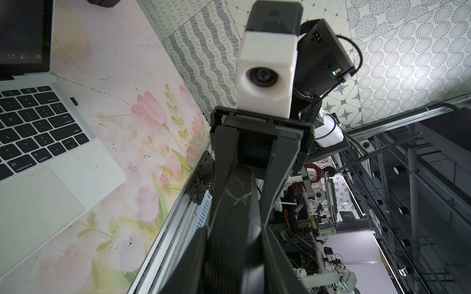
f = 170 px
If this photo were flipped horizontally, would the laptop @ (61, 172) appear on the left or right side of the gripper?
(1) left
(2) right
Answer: 2
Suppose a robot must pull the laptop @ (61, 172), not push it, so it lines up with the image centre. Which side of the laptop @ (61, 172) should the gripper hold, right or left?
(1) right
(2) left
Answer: 1
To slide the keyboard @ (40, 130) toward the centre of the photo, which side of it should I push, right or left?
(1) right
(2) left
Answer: 2
